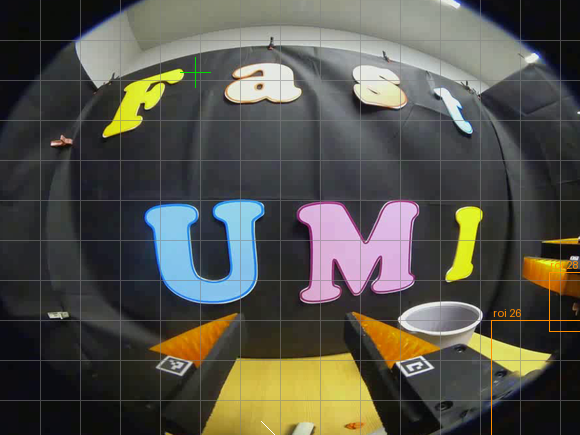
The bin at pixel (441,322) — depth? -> 41.1cm.
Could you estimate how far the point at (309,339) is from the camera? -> 50.1cm.
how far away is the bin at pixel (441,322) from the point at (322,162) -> 60.4cm.
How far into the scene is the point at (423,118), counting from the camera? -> 48.1cm.
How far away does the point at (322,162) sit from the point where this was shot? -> 47.0cm.
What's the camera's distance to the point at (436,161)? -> 47.7cm.
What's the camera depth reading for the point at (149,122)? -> 44.7cm.
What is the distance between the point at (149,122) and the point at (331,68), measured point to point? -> 56.1cm.
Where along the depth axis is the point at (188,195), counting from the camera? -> 45.8cm.
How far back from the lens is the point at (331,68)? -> 47.8cm.
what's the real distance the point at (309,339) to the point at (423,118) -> 81.3cm.
